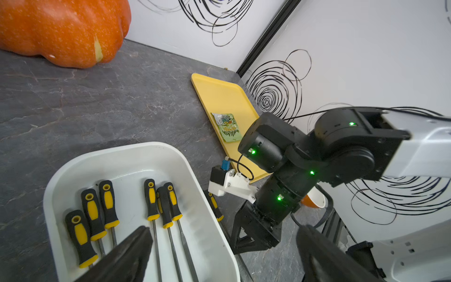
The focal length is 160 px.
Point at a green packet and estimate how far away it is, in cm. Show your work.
Position in the image: (226, 121)
Endpoints: (222, 114), (234, 141)
Apparent size = √((234 - 222)² + (141 - 114)²) = 30 px
Real size ≈ 9.1 cm
Distance from the camera = focal length · real size / apparent size = 160 · 9.1 / 30 = 48.5 cm
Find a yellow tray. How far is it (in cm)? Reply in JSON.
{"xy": [223, 97], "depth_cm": 57.7}
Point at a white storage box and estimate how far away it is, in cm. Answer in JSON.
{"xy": [130, 163], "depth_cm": 24.7}
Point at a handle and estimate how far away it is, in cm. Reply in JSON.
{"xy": [75, 219], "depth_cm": 18.8}
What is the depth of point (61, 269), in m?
0.133
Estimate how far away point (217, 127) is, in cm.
46.1
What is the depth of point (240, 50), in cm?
75.0
